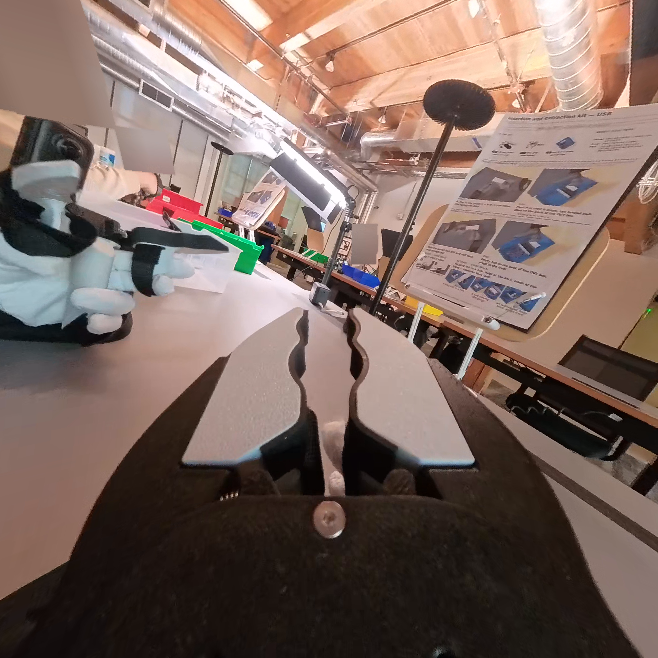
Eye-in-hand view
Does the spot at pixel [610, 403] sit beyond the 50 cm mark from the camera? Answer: yep
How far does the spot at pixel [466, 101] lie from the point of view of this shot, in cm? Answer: around 148.6 cm
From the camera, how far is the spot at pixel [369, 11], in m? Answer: around 3.060 m
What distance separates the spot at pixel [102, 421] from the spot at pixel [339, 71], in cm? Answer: around 571.7 cm
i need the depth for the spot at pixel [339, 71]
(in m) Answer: around 4.242 m
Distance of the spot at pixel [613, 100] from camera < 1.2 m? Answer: nope
